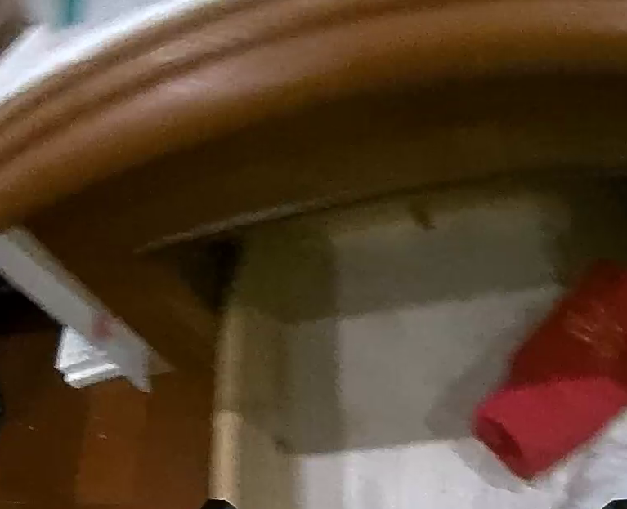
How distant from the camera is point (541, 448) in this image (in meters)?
0.185

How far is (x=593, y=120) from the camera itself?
0.132m

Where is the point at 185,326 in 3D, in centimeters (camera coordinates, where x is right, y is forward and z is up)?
(-6.3, 23.8, -3.2)

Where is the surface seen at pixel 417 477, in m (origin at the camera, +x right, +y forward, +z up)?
(0.051, 0.234, -0.113)

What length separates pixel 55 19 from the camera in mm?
123

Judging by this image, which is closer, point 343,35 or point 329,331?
point 343,35

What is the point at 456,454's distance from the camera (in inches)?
9.23

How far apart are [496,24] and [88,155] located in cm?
9.6

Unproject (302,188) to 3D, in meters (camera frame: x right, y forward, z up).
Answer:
(-0.004, 0.164, 0.022)

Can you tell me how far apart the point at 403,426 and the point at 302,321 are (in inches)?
3.73

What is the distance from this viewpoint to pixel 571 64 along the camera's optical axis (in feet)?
0.299

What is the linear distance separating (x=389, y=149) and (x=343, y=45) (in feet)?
0.181

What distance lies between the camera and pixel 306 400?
0.913ft

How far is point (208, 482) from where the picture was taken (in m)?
0.551

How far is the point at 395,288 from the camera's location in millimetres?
307

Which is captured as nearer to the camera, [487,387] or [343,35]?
[343,35]

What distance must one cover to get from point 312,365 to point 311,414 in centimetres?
3.1

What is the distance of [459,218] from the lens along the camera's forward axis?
0.323 meters

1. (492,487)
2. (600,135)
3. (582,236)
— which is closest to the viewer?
(600,135)

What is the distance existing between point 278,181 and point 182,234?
0.151ft

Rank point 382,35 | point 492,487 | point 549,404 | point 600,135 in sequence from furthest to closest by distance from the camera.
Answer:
point 492,487 > point 549,404 > point 600,135 > point 382,35

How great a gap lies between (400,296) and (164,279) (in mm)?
147

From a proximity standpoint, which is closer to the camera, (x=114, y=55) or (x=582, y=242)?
(x=114, y=55)
